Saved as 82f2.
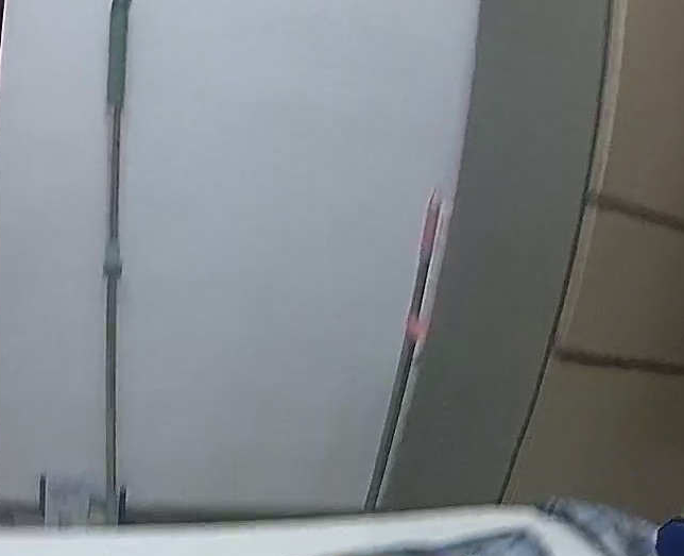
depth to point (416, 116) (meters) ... 1.37
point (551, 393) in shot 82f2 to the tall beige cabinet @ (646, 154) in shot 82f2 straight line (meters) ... 0.42
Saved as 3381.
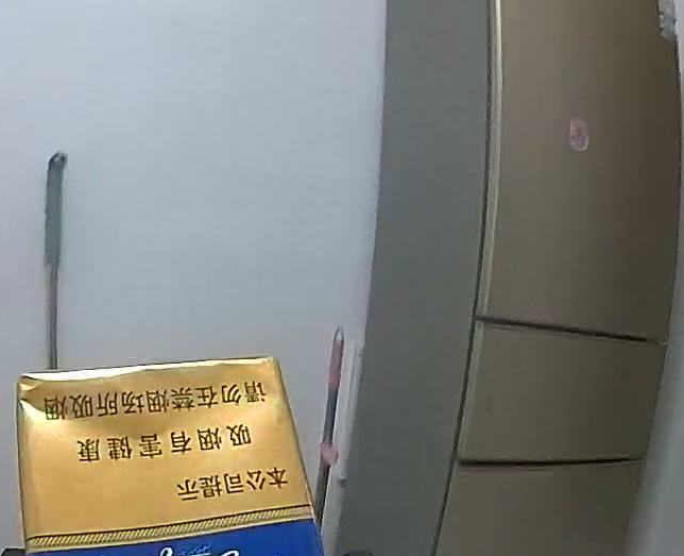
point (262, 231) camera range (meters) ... 1.46
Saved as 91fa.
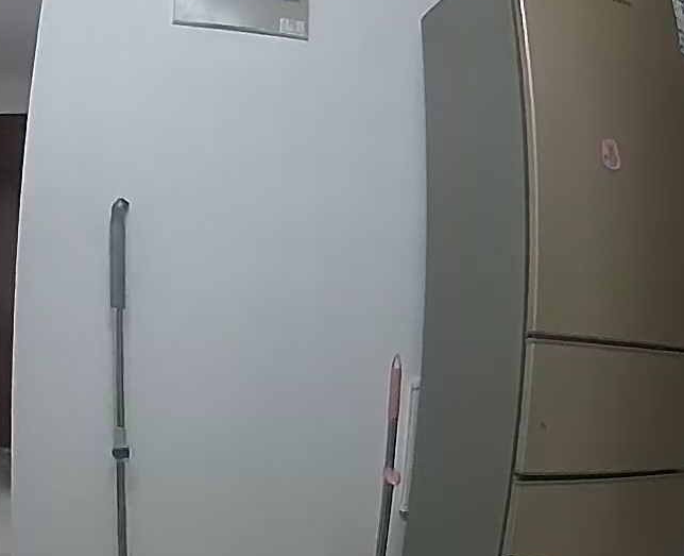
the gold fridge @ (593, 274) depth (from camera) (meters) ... 1.17
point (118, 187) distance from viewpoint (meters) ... 1.40
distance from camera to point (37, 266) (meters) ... 1.33
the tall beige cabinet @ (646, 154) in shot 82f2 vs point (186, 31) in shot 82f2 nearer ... tall beige cabinet @ (646, 154) in shot 82f2
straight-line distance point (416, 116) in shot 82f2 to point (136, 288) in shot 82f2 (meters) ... 0.69
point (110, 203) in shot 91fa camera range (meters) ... 1.39
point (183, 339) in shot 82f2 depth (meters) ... 1.35
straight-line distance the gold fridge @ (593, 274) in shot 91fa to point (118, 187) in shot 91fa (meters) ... 1.01
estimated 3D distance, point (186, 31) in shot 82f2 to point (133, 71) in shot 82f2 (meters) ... 0.13
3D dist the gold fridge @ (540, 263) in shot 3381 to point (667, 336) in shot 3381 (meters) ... 0.41
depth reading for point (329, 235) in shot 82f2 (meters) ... 1.38
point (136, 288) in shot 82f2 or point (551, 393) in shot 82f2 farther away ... point (136, 288) in shot 82f2
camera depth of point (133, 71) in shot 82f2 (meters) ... 1.18
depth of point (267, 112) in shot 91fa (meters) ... 1.52
